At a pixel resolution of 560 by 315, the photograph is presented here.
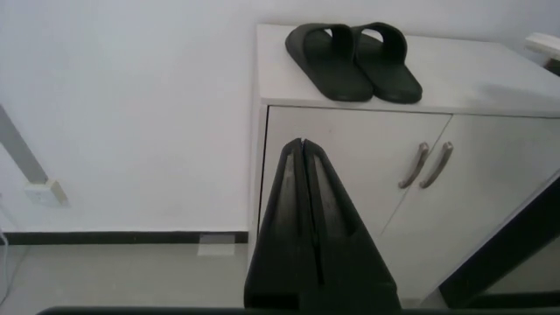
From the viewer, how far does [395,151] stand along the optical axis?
1.406 feet

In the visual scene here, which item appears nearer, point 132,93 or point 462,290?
point 132,93

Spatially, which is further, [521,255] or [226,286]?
[226,286]

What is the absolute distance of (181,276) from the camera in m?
0.952

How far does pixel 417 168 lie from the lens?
0.447 meters

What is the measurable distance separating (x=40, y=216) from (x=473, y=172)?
1.151 metres

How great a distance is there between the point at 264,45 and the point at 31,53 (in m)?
0.494

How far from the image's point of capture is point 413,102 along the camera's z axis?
377mm

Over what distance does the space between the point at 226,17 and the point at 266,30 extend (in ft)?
0.331

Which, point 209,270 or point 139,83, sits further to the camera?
point 209,270

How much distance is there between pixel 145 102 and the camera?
66.4 cm

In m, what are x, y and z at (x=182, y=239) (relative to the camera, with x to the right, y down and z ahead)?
(-0.338, 0.277, 1.007)

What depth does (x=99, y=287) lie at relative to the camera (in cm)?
90.1

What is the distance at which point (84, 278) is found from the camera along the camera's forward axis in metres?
0.912

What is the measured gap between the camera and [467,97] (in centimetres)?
39.9

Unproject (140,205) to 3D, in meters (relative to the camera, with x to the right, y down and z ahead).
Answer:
(-0.428, 0.138, 0.885)

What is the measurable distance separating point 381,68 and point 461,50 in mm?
286

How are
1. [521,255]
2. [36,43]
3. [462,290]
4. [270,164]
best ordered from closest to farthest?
[270,164], [36,43], [521,255], [462,290]

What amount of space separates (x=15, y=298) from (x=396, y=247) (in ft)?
3.619

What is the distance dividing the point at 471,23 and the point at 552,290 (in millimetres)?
921

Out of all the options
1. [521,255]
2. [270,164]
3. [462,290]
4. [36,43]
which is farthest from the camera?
[462,290]

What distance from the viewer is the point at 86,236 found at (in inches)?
37.13

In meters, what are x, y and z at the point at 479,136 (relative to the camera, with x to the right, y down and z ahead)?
(0.307, -0.038, 0.429)
